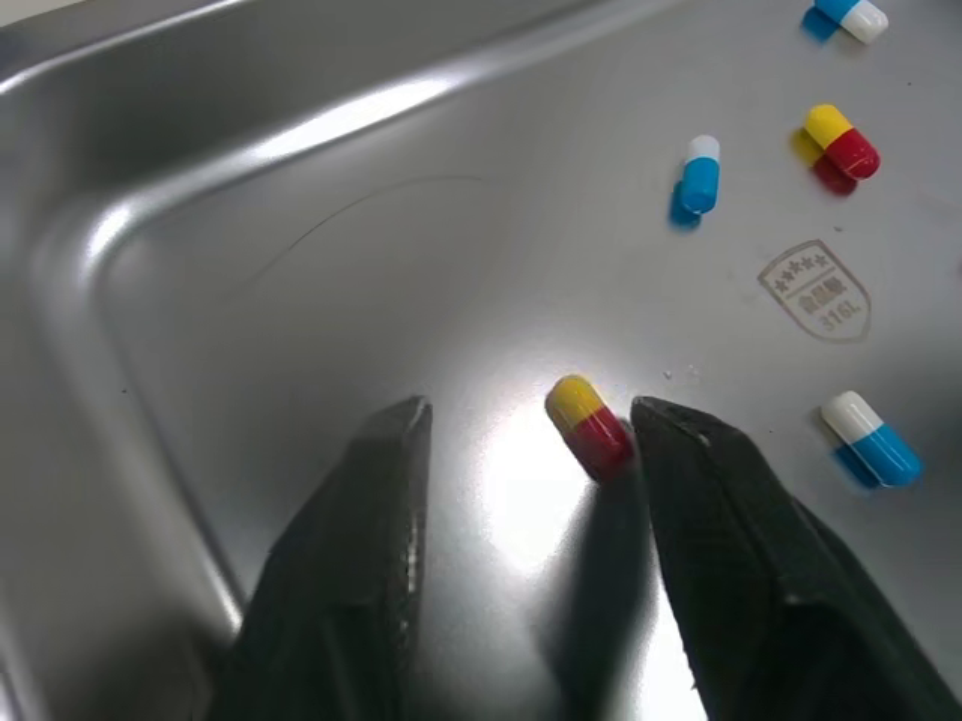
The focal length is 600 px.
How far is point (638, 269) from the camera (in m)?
0.12
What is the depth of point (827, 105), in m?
0.14
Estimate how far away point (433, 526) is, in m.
0.10
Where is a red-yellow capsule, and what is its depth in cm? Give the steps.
Position in the image: (586, 428)
Opposite edges: (558, 382), (620, 470)
Size in the image = sqrt((620 - 558)^2 + (470 - 382)^2) = 108 px
True size ≈ 1.9 cm
Depth = focal length * true size / size in the image = 600 * 1.9 / 108 = 10.6 cm
